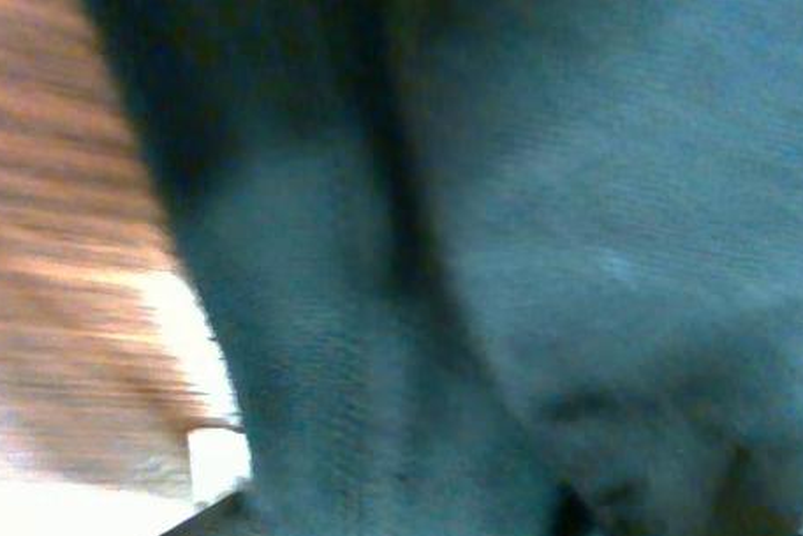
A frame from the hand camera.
Input: Fingertips: closer than 0.03 m to the dark fabric @ (592, 279)? Yes or no?
Output: no
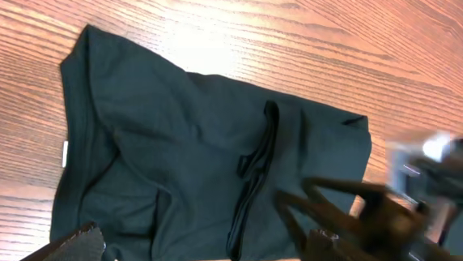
Input: Fingertips: closer than 0.32 m to the folded black T-shirt @ (187, 158)? Yes or no?
Output: yes
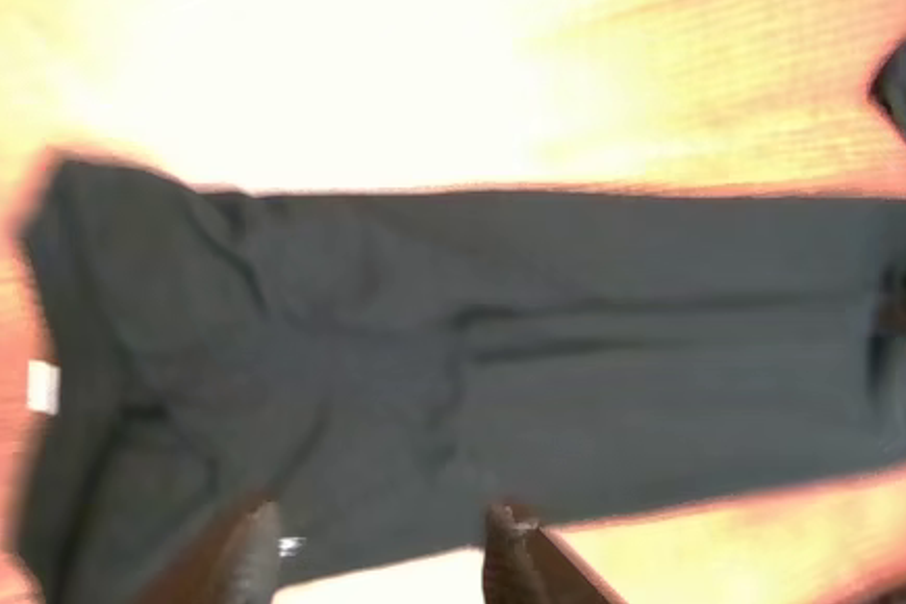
Input: Fingertips: closer than 0.2 m to the whole strip @ (484, 363)? Yes or no?
Output: no
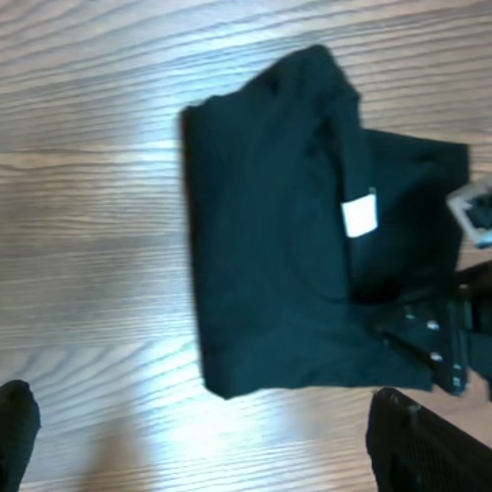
Input: Fingertips: closer than 0.69 m to the folded black T-shirt @ (271, 274)? Yes or no?
Output: yes
